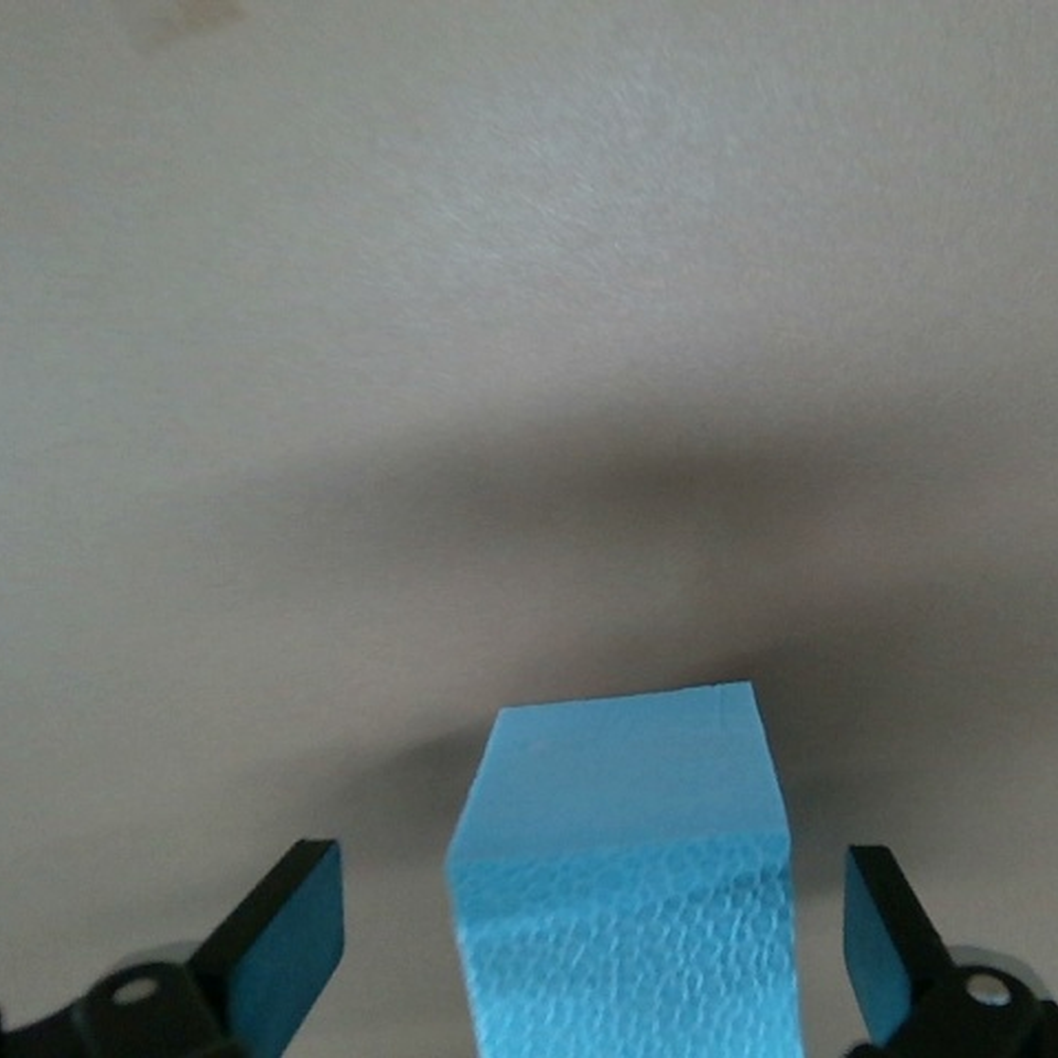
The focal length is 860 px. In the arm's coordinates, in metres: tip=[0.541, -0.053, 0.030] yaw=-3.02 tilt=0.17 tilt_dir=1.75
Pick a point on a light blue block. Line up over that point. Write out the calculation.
Light blue block: at (622, 843)
Spot straight below the gripper: (596, 861)
Gap right in the image ≈ 0.006 m
Gap up in the image ≈ 0.025 m
Image right, in the arm's axes = (cos(yaw), sin(yaw)) = (cos(-3.02), sin(-3.02)) = (-0.993, -0.121)
Image up, in the arm's axes = (-sin(yaw), cos(yaw)) = (0.121, -0.993)
Move = gap right · image right + gap up · image up = 0.006 · (-0.993, -0.121) + 0.025 · (0.121, -0.993) = (-0.003, -0.026) m
New position = tip + move = (0.541, -0.053) + (-0.003, -0.026) = (0.538, -0.079) m
Distance to move = √((-0.003)² + (-0.026)²) = 0.026 m
Already lined up (within 0.02 m)? 0.026 ≥ 0.02, so no
